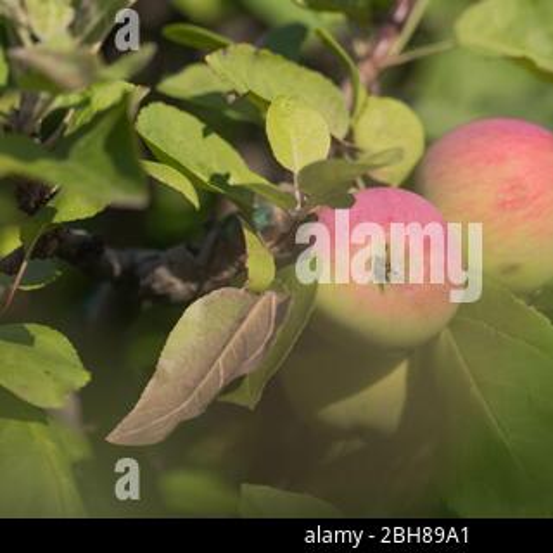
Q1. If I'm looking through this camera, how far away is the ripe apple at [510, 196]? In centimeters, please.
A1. 62.8

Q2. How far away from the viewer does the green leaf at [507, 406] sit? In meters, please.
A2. 0.594

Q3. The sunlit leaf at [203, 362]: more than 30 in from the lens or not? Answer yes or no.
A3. no

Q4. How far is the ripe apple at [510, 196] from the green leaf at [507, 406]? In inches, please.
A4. 3.0

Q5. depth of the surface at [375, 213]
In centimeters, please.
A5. 57.7

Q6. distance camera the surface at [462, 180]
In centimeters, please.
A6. 63.0

